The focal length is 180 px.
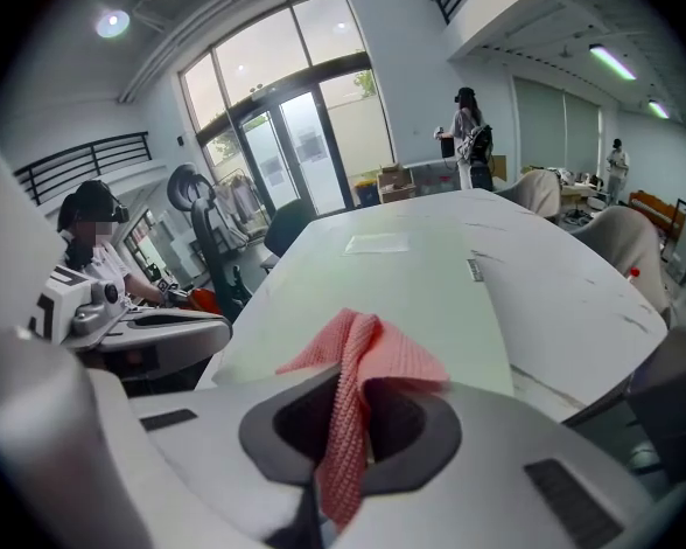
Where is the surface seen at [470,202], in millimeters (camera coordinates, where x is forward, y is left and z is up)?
(447, -392, 225)

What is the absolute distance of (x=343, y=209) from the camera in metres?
3.36

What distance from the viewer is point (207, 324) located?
131 mm

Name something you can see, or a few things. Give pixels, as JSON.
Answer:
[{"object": "folder", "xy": [417, 280]}, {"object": "cloth", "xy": [357, 363]}]

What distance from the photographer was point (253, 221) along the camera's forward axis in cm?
361.2

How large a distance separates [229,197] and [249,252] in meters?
1.18

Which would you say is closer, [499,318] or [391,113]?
[499,318]

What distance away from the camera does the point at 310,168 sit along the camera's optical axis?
2960 millimetres

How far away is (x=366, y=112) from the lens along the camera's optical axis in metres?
2.30

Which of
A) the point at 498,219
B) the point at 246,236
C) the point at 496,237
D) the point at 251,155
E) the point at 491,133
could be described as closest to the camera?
the point at 496,237

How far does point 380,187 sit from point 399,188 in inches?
14.47

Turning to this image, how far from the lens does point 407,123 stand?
2133 millimetres

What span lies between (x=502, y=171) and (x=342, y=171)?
9.649 feet

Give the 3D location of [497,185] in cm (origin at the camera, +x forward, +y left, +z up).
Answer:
(214.3, -255.2, 151.4)

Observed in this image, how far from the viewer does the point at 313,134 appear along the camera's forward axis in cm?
260.4

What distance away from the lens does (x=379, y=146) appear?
2.61 metres

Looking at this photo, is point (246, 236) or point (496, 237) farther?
point (246, 236)

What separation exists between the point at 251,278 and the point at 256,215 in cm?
166.1
